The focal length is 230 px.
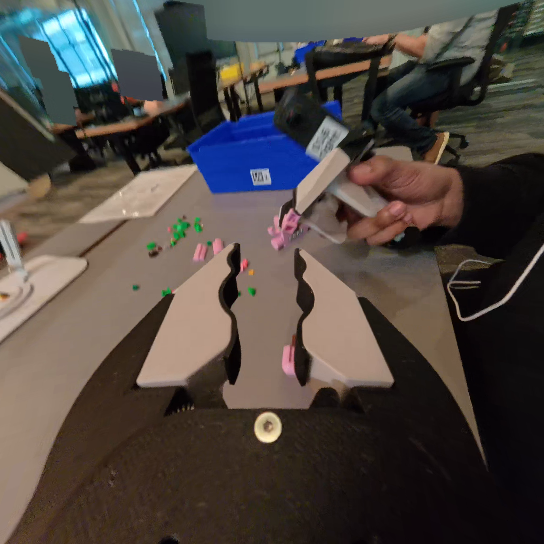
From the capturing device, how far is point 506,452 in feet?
0.486

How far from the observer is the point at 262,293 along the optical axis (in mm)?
287

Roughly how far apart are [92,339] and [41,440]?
0.104 meters

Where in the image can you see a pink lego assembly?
(282, 231)

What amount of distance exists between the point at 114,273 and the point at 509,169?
0.528m

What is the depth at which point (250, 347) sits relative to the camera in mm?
238

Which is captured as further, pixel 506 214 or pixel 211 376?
pixel 506 214

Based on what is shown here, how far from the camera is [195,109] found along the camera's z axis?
73.52 inches

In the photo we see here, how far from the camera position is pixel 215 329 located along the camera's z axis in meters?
0.079

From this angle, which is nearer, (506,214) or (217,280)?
(217,280)

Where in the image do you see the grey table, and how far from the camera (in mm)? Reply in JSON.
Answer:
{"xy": [88, 338], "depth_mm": 288}

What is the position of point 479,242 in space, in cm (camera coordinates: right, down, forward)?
(22.0, -3.1, 24.2)

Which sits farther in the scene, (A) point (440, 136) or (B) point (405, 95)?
(A) point (440, 136)

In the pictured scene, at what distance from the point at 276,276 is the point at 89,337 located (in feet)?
0.819

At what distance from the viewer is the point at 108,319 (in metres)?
0.306

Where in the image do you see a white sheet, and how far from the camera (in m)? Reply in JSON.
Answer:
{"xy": [141, 197], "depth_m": 0.599}

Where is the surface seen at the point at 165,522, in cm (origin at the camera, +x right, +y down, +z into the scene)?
(-1.8, 4.2, 3.8)

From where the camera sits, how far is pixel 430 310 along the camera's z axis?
0.752 feet

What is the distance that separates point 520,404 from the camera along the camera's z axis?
153mm

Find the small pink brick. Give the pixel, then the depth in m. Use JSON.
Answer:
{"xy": [288, 360], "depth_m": 0.211}

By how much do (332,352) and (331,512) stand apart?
0.037 m

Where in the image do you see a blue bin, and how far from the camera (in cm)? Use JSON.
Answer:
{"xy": [250, 156], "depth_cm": 43.4}
